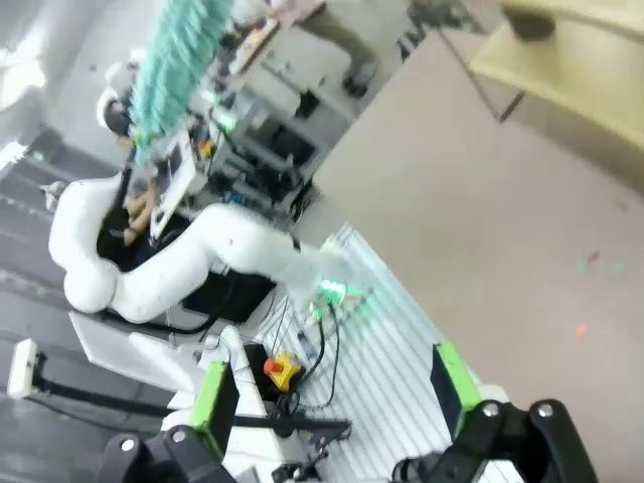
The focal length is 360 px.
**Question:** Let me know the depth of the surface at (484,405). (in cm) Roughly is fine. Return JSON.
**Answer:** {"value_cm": 9}

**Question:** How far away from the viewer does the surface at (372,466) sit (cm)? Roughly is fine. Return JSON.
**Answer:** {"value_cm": 72}

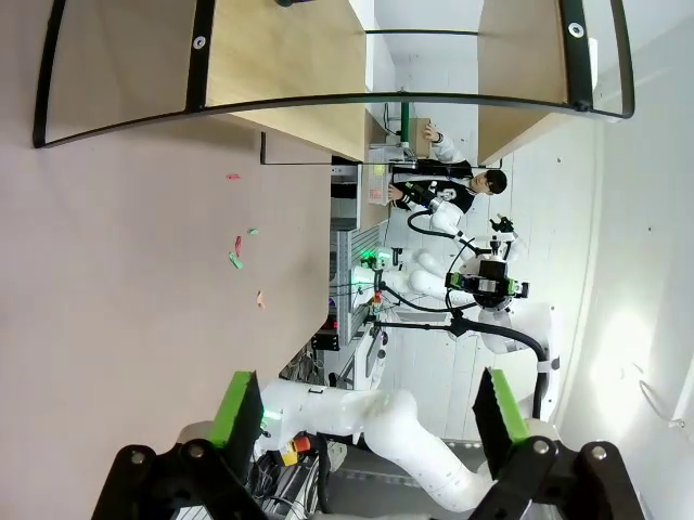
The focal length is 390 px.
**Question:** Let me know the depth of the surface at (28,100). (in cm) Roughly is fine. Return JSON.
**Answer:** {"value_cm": 20}

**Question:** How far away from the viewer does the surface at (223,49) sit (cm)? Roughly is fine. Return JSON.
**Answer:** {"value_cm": 18}

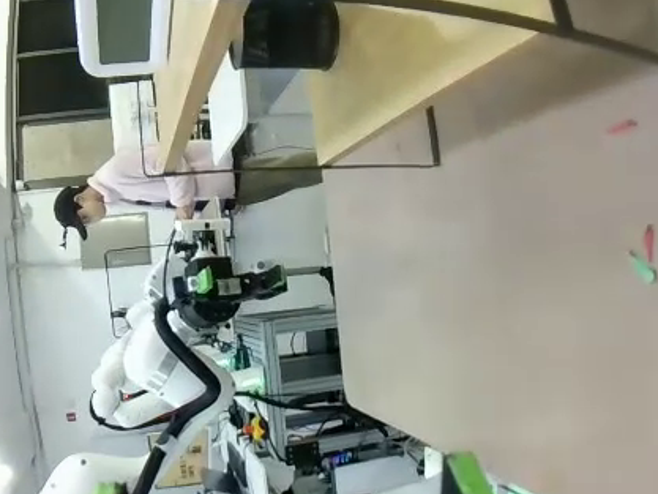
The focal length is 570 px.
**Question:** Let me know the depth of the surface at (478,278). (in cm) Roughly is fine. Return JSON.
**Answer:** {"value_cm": 65}

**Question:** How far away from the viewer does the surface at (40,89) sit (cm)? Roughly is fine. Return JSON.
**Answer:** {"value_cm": 471}

